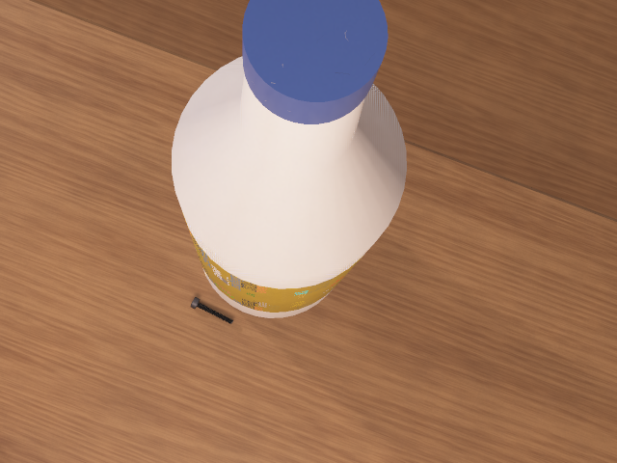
- For the log: distance between the bottle at x=291, y=155 and the surface at x=596, y=50?
- The distance is about 137.0 cm.
- For the log: distance between the bolt at x=210, y=311 and the surface at x=161, y=29?
- The distance is about 105.8 cm.
- For the log: distance between the surface at x=233, y=77 and the surface at x=13, y=92?
- The distance is about 25.2 cm.
- For the log: distance between the surface at x=566, y=353 and the surface at x=344, y=48?
- The distance is about 33.8 cm.
